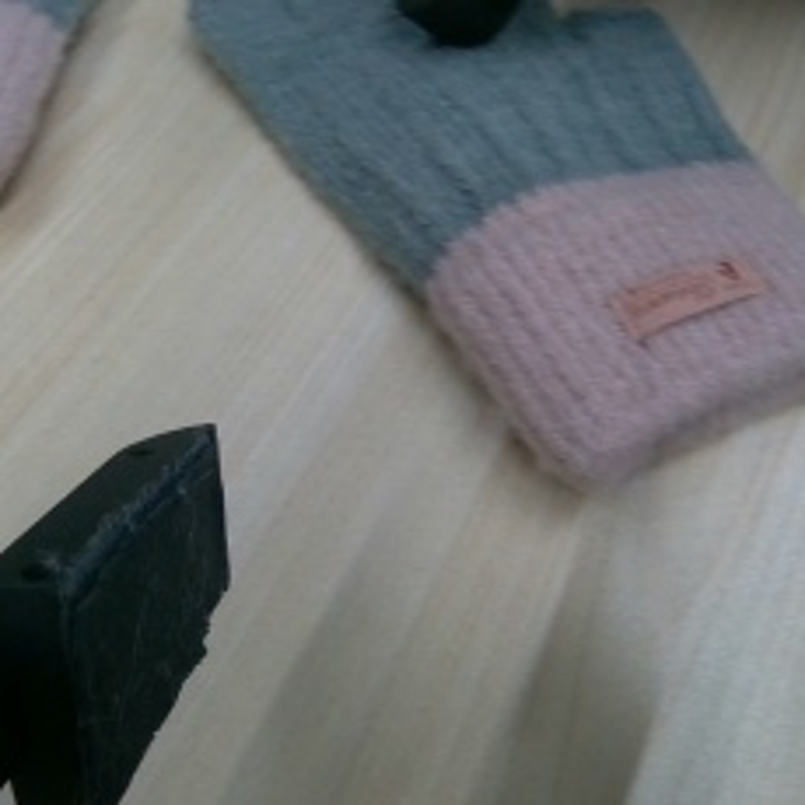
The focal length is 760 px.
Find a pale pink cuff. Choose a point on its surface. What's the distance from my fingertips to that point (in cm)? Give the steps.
Where the fingertips would meet: pixel (520, 470), depth ≈ 11.4 cm
Pale pink cuff: pixel (652, 306), depth ≈ 14.5 cm
Ahead = object depth − fingertip depth = 14.5 − 11.4 = 3.1 cm
Right of the fingertips ≈ 2.8 cm
Down from the fingertips ≈ -2.9 cm
Total distance = √(ahead² + right² + down²) = √(3.1² + 2.8² + (-2.9)²) = 5.1 cm
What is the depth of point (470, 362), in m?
0.150
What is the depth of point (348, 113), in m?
0.171
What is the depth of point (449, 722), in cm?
12.4
